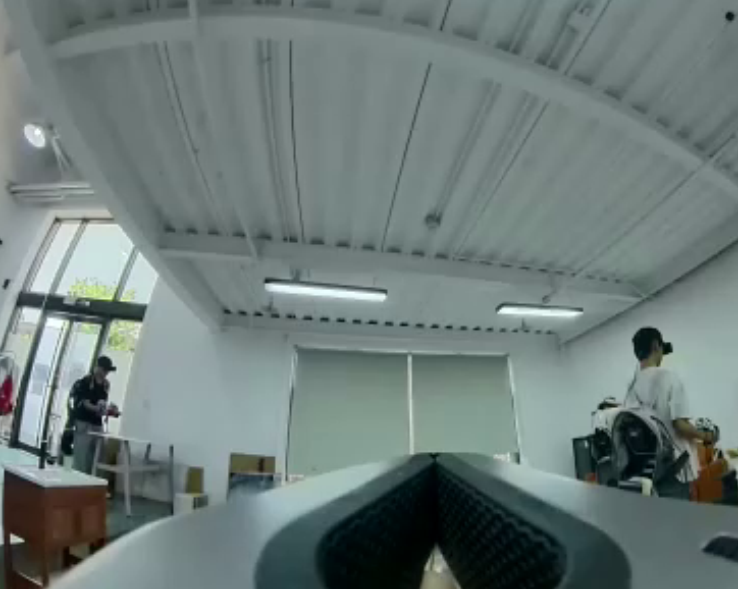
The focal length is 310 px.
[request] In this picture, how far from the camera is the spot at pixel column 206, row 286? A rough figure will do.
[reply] 147 in.
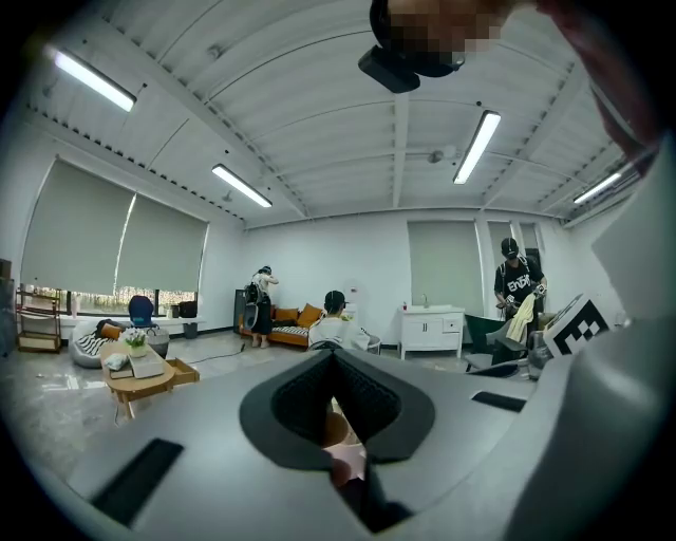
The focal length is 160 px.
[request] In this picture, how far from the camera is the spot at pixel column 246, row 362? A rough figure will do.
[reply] 74 in.
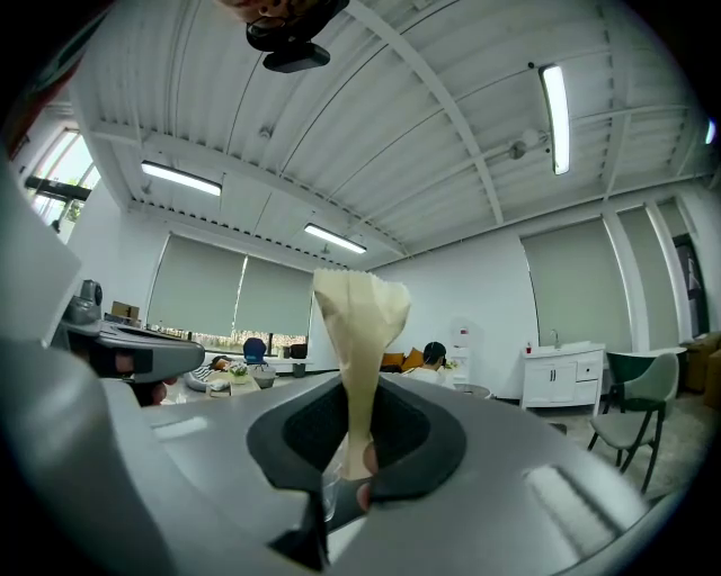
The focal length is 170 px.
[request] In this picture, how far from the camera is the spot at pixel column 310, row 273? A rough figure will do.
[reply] 168 in.
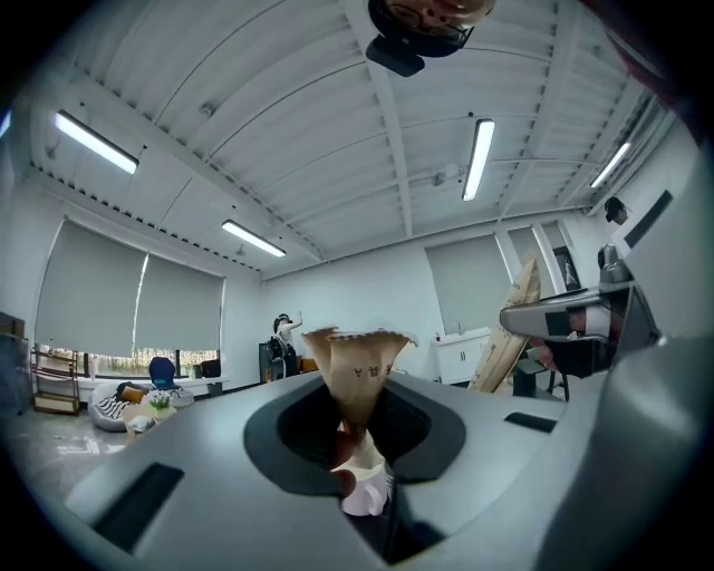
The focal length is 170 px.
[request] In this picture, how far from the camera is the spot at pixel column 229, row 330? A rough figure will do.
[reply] 123 in.
